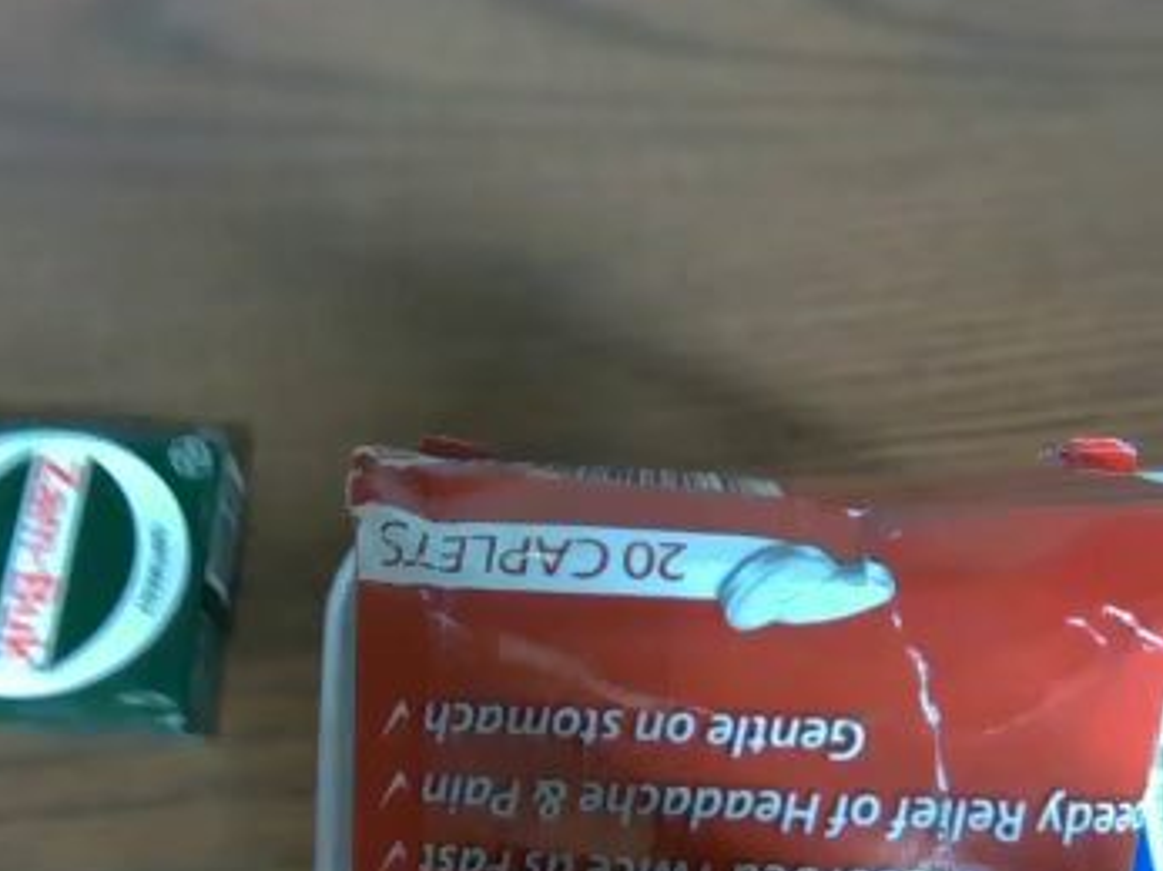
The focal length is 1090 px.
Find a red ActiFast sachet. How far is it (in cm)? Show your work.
Position in the image: (772, 788)
Edge pixels: (346, 816), (1130, 839)
Apparent span = √((1130 − 346)² + (839 − 816)²) = 784 px
True span ≈ 5.3 cm
Distance from the camera = focal length × true span ÷ apparent span = 1090 × 5.3 ÷ 784 = 7.4 cm
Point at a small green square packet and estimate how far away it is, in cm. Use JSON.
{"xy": [45, 567], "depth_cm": 21.4}
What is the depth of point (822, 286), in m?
0.301
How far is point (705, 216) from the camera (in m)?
0.302
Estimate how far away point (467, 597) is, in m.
0.071
